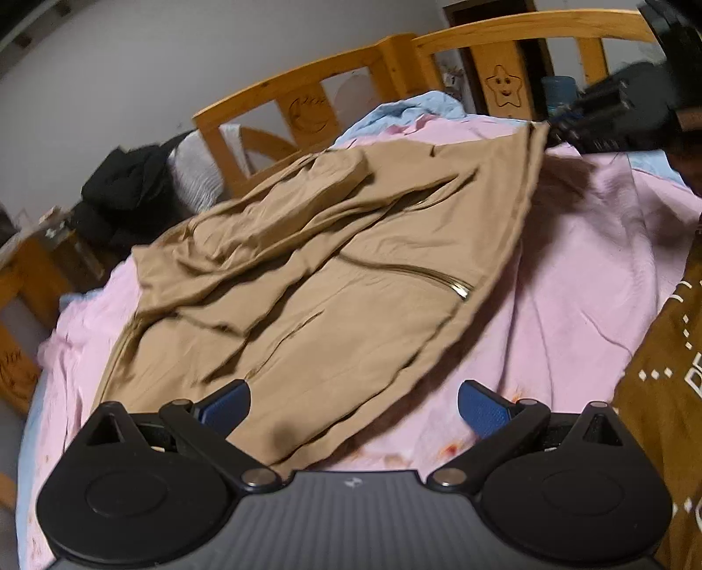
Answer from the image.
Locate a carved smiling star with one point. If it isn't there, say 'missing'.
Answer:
<504, 86>
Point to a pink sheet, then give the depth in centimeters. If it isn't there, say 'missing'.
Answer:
<583, 272>, 19.6cm
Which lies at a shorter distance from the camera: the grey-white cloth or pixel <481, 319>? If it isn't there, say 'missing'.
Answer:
pixel <481, 319>
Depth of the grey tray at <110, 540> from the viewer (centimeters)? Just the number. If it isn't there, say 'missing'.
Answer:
missing
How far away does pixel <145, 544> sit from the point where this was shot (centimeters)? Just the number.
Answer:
3.3
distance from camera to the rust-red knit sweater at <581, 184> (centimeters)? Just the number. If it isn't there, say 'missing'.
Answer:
missing
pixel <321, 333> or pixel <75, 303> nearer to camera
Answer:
pixel <321, 333>
